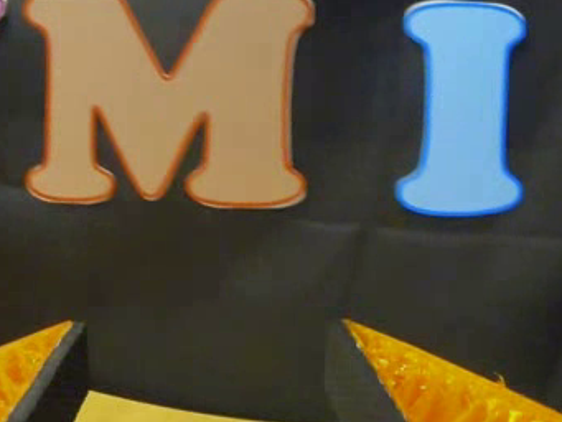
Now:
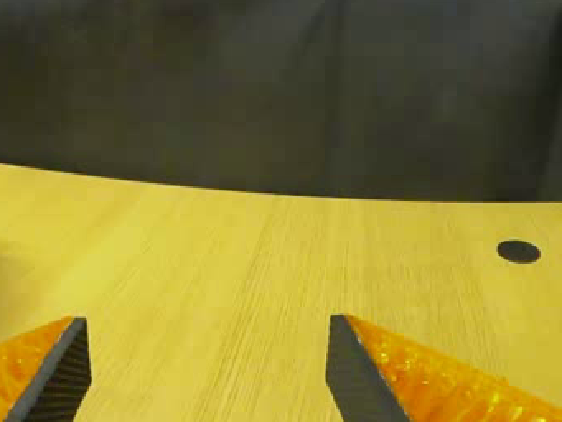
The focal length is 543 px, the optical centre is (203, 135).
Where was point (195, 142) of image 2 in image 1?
[184, 381]
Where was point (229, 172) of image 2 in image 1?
[219, 412]
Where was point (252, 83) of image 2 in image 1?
[253, 330]
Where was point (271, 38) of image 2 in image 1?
[278, 287]
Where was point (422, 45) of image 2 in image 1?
[438, 297]
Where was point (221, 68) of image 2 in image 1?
[221, 312]
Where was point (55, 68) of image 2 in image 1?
[40, 287]
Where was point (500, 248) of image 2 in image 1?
out of view
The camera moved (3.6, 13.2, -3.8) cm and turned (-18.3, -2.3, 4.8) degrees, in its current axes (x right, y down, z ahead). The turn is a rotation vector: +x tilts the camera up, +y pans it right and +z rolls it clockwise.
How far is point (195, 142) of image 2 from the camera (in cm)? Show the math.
Same point in image 1: (184, 381)
Lens distortion: too large to triangulate
Estimated depth: about 75.7 cm
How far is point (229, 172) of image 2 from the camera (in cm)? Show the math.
Same point in image 1: (219, 412)
Lens distortion: too large to triangulate
Estimated depth: about 76.2 cm
